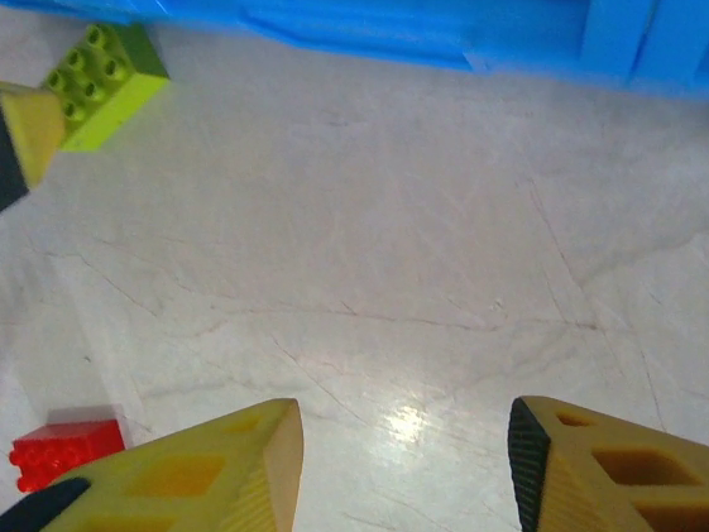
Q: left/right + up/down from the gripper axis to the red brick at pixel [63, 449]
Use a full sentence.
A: The in-plane displacement from the gripper axis to the red brick at pixel [63, 449] amounts to 18.4 cm to the left and 14.9 cm down.
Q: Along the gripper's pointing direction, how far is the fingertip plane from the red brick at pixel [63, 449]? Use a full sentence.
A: The remaining forward travel before the fingers are even with the red brick at pixel [63, 449] is 12.0 cm.
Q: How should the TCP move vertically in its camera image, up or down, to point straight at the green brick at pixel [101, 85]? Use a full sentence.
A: To face the green brick at pixel [101, 85] head-on, the arm should shift in its camera frame up.
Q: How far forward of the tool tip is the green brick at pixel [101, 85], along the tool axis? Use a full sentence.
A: The forward distance from the fingertips along the approach axis to the green brick at pixel [101, 85] is 15.8 cm.
